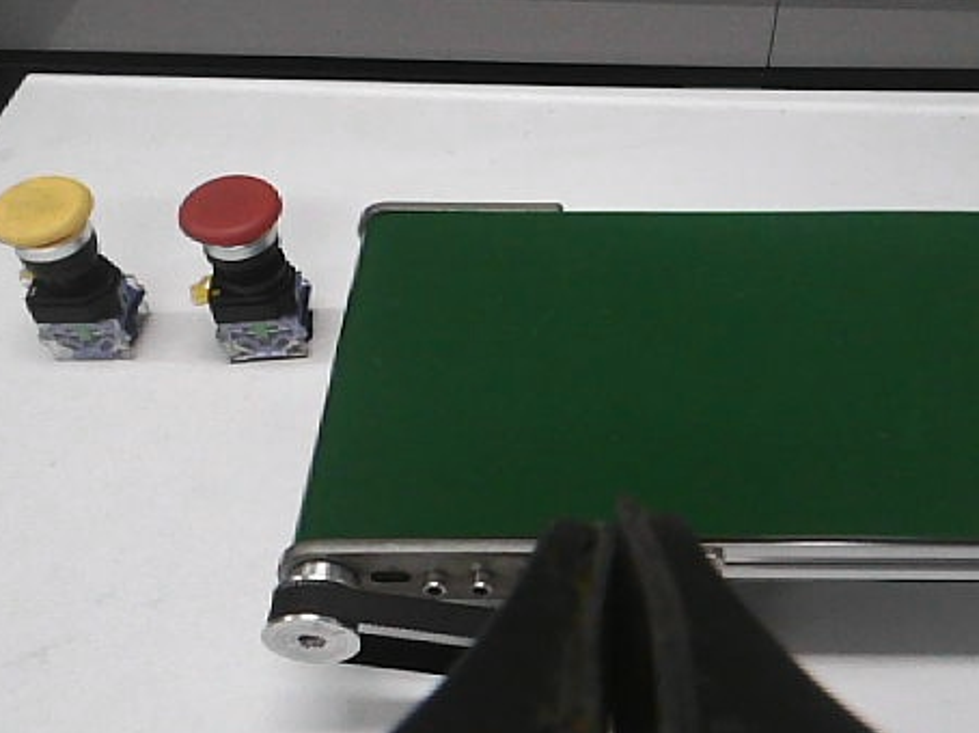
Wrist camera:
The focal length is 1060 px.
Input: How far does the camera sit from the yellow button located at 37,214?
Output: 40.6 centimetres
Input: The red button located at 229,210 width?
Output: 3.7 centimetres
